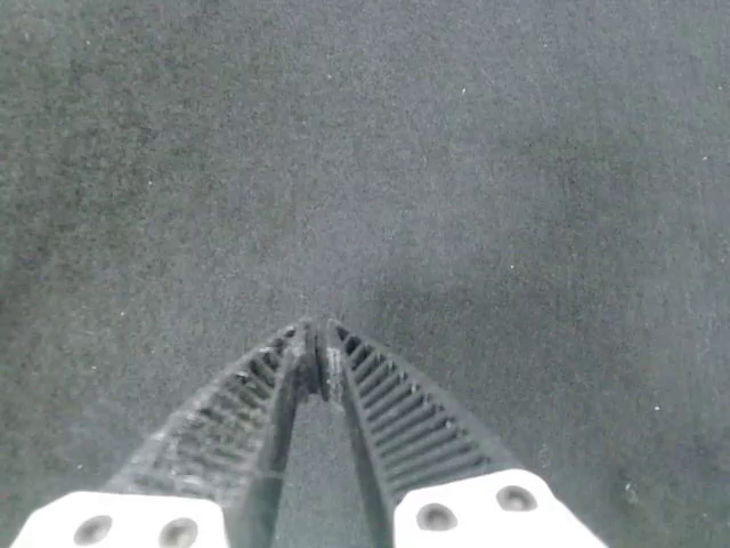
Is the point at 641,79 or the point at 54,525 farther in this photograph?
the point at 641,79

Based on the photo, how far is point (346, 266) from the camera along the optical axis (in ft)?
0.579

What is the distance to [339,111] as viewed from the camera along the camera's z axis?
19.1cm

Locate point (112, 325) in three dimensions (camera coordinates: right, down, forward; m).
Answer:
(-0.079, 0.015, 0.154)

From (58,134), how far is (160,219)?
0.042m

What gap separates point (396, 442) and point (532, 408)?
0.345 ft

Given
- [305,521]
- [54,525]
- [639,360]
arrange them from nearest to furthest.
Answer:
[54,525], [305,521], [639,360]

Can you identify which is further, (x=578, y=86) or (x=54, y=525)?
(x=578, y=86)

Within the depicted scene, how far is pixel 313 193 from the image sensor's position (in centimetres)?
18.0

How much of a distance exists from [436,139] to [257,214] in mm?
75

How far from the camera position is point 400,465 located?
0.086 m

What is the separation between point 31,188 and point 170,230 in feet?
0.139

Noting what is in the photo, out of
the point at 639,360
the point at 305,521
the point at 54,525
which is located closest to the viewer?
the point at 54,525

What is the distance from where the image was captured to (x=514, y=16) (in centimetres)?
21.9

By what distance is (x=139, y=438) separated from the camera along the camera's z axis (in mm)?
147

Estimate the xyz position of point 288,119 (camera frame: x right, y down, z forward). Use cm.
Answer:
(-3.2, -5.6, 18.5)

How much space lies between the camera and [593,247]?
0.672 feet

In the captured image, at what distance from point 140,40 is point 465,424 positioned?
6.65 inches

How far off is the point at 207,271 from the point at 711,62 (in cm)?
24.5

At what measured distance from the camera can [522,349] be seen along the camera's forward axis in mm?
187

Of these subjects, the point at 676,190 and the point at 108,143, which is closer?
the point at 108,143

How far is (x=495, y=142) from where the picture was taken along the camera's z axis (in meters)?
0.204

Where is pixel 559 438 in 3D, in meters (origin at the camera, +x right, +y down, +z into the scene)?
(0.064, 0.058, 0.181)
